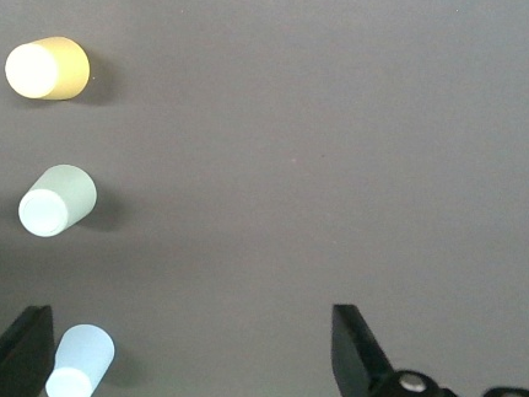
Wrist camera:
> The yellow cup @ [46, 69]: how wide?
around 6.8 centimetres
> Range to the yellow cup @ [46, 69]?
around 49.7 centimetres
